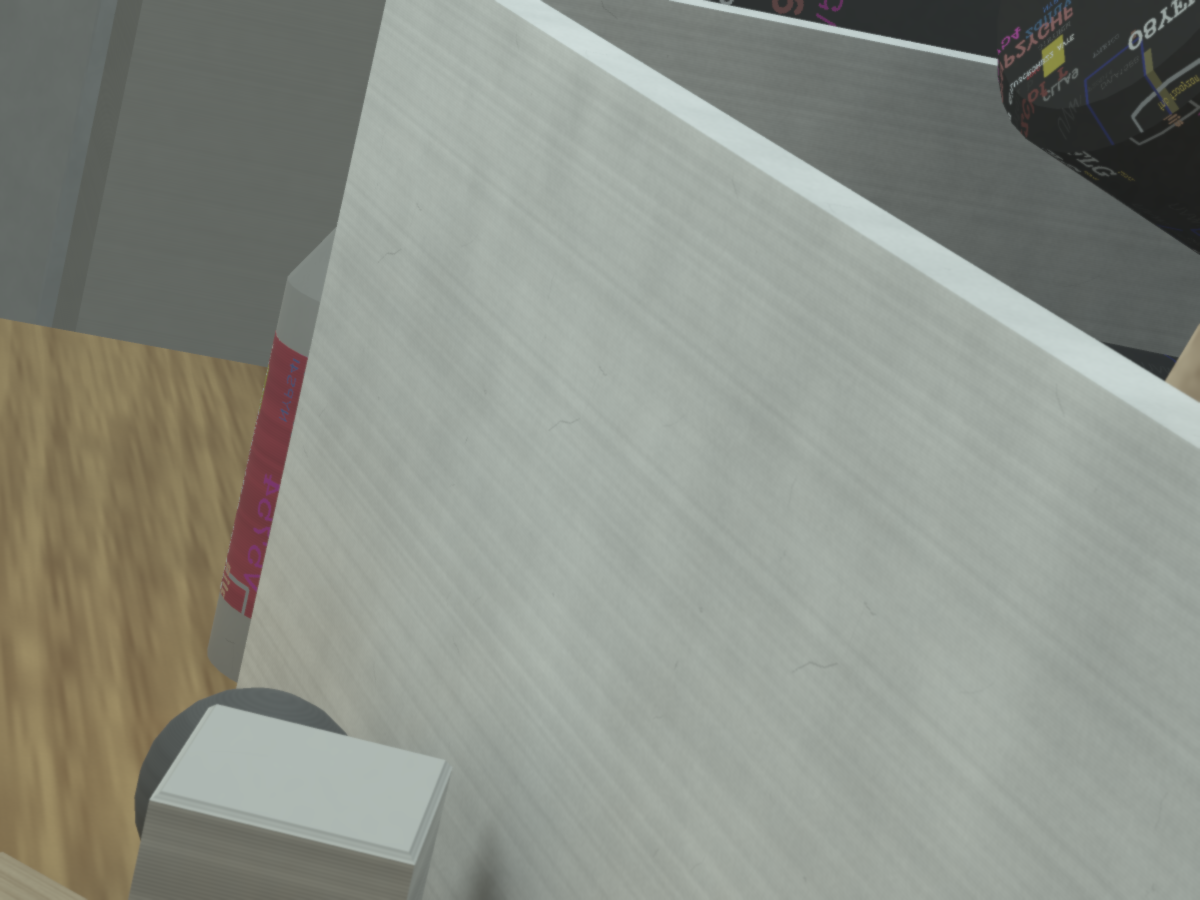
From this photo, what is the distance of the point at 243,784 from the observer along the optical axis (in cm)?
58.5

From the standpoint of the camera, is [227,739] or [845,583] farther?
[227,739]

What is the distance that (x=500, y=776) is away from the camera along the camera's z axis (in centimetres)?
62.5

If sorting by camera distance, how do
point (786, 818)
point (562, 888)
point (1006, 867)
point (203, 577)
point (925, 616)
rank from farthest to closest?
point (203, 577) → point (562, 888) → point (786, 818) → point (925, 616) → point (1006, 867)

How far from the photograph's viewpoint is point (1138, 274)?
814 mm

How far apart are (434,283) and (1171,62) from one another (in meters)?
0.143

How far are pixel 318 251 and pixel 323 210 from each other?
5.775ft

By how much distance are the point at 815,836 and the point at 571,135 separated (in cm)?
17.7

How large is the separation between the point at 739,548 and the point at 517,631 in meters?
0.095

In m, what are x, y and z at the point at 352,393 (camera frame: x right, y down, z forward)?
(-0.049, -0.011, 0.743)

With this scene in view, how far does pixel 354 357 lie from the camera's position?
0.745 m

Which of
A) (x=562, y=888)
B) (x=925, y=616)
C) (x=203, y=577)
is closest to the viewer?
(x=925, y=616)

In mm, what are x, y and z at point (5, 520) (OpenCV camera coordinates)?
(-144, 17, 905)

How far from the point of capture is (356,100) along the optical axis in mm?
2551

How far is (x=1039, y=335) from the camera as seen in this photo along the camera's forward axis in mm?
467

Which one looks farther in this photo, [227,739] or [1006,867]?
[227,739]

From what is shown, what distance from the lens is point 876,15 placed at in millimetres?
882

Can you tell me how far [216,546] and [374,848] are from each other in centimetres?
36.1

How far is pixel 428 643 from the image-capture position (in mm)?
672

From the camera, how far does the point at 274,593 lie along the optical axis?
77.6 centimetres

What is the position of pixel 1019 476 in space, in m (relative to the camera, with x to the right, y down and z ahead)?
(0.052, 0.003, 0.459)

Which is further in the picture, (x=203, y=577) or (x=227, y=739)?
(x=203, y=577)

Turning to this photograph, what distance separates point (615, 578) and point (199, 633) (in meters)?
0.281
